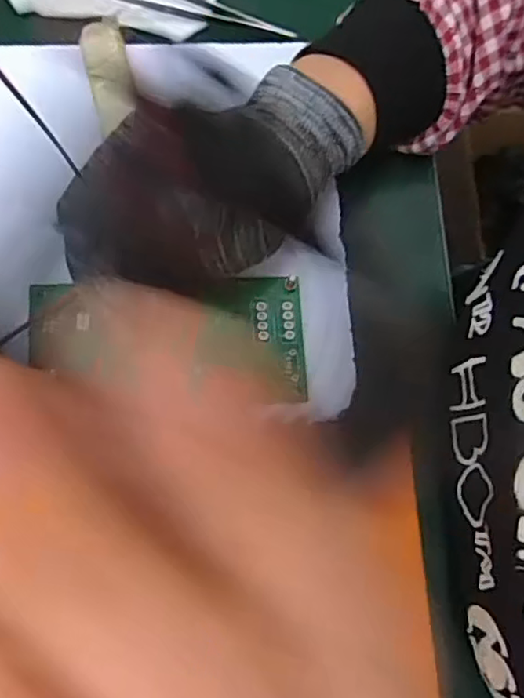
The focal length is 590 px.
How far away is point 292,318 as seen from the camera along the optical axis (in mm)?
304

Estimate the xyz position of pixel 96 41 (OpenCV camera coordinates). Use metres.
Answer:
(-0.087, -0.158, 0.322)

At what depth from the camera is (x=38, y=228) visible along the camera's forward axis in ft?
0.992

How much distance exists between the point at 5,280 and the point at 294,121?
0.517 ft

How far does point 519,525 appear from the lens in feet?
0.748

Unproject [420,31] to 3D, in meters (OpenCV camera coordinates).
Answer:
(0.075, -0.148, 0.296)

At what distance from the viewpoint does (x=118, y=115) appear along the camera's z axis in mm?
324

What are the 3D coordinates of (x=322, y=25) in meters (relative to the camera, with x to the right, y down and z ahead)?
(0.037, -0.203, 0.396)

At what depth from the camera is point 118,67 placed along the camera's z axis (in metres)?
0.321

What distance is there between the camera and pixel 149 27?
0.346m

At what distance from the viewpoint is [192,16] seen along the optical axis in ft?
1.138

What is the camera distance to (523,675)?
0.222m

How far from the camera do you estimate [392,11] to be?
302 mm
